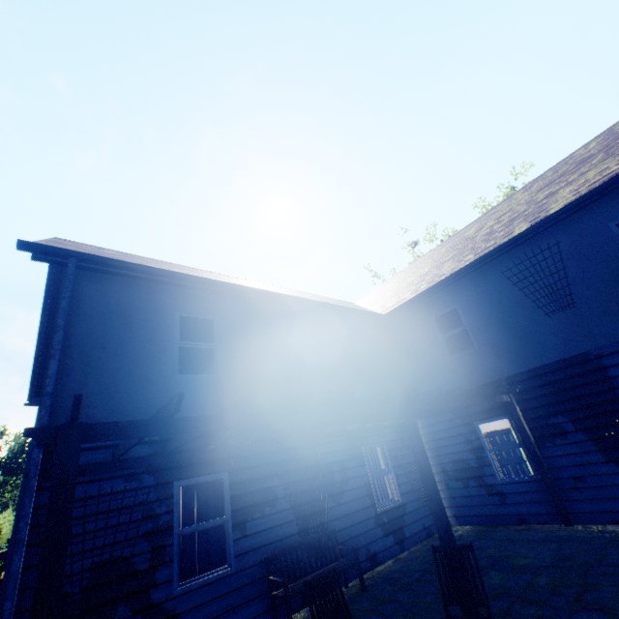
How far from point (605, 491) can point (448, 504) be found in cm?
395

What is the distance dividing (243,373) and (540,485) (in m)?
7.92

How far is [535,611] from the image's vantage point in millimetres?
4250

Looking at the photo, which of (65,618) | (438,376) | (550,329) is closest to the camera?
(65,618)

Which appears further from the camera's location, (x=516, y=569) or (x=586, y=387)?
(x=586, y=387)

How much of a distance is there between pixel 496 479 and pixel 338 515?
4.66m

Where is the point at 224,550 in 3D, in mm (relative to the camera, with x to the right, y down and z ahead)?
(-1599, 4559, 5848)

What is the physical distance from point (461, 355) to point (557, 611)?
20.7 ft

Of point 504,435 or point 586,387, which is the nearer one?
point 586,387

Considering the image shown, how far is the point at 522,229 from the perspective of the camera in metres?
8.70

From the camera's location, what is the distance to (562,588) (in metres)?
4.67

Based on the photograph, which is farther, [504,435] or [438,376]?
[504,435]

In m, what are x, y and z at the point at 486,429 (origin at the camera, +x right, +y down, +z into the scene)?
(7.54, 5.14, 13.22)

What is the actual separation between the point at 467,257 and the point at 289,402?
8774 millimetres

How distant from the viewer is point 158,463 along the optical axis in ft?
18.1

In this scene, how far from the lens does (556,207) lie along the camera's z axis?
8266mm

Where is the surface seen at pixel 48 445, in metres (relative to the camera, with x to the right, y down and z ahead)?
(-2.11, 1.10, 2.51)

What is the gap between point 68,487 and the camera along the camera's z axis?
242 cm

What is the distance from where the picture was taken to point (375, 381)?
1031 cm

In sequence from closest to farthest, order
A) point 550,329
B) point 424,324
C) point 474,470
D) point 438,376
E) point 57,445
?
point 57,445, point 550,329, point 474,470, point 438,376, point 424,324

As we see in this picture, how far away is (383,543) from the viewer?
25.0 ft

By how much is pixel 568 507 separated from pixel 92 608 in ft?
31.6

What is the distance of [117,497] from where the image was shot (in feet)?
16.5
